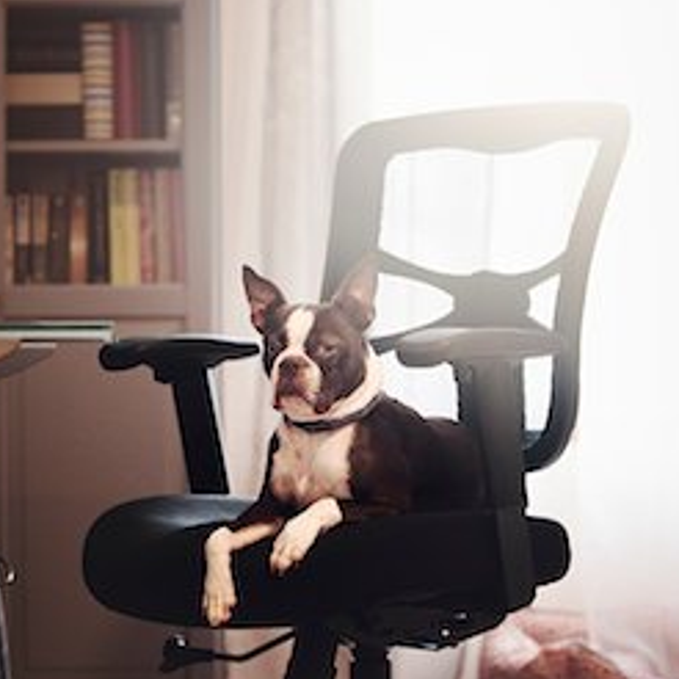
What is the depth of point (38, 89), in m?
3.561
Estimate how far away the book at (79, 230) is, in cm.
354.9
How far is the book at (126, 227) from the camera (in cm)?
355.5
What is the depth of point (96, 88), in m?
3.584
